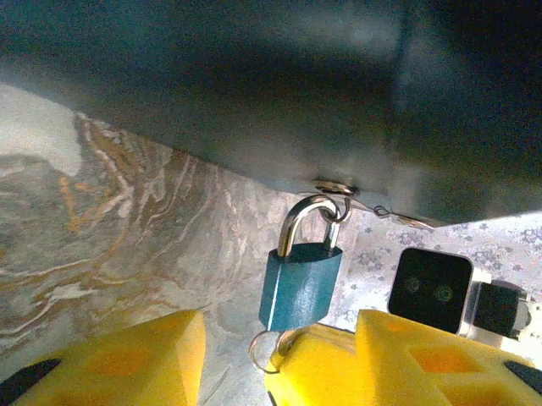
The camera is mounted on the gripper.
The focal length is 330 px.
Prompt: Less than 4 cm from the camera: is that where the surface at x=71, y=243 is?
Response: no

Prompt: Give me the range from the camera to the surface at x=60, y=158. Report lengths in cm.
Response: 6.4 cm

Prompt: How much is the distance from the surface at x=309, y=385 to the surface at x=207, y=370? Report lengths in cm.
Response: 7.7 cm

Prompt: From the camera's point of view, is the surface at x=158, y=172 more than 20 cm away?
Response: no

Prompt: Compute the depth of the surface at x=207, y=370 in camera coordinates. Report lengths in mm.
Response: 155 mm

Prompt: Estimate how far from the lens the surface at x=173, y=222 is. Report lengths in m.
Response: 0.103 m

